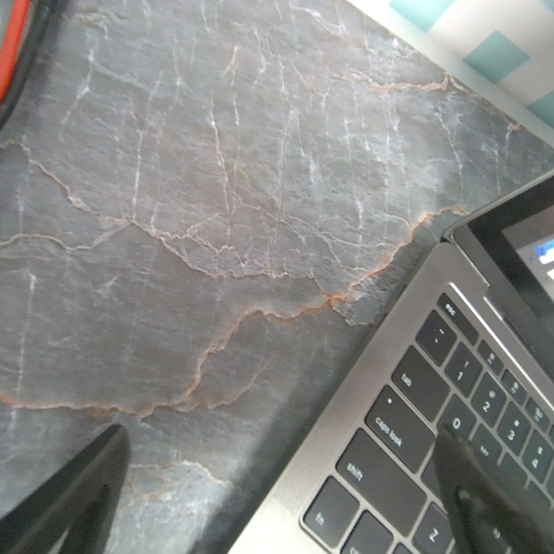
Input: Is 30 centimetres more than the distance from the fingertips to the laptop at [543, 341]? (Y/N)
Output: Y
